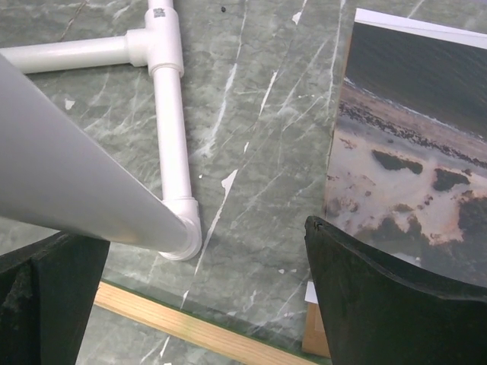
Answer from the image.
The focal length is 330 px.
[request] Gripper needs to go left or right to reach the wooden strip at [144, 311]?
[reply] Left!
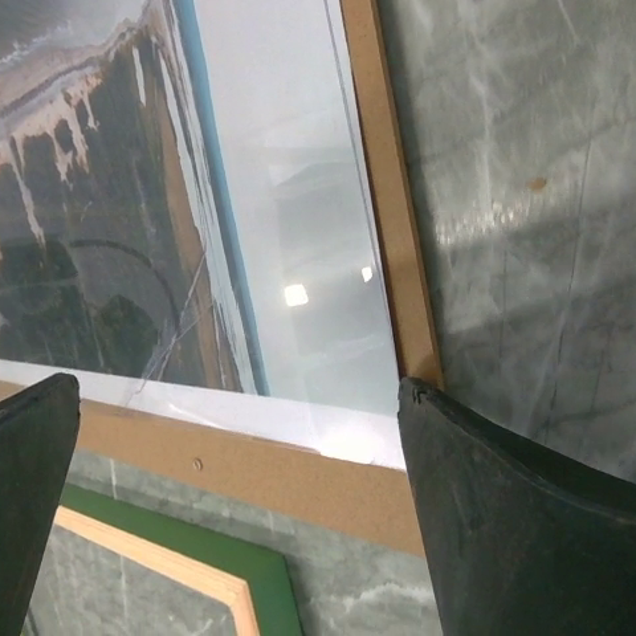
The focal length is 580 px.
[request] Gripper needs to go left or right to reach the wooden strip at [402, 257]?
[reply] Right!
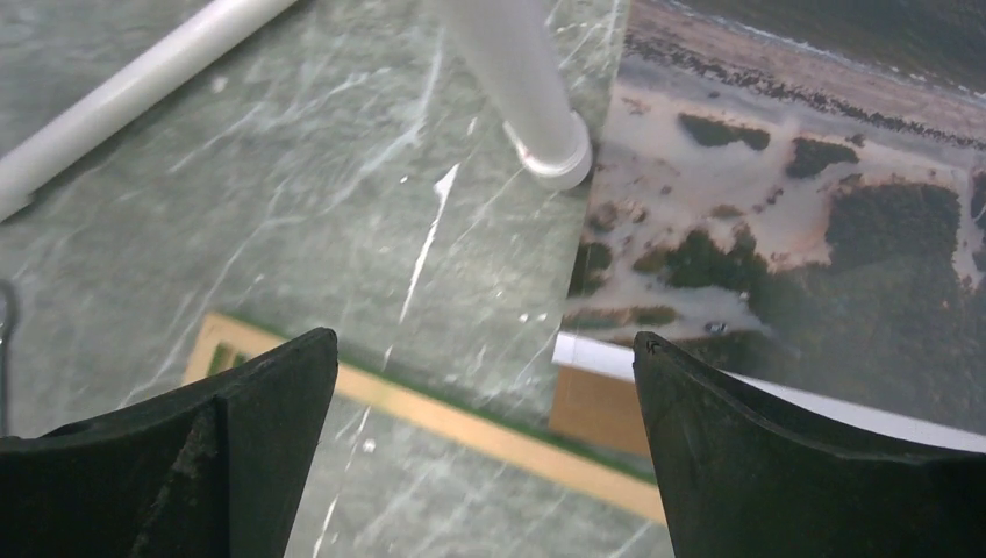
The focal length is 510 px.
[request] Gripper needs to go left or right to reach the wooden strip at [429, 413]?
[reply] Left!
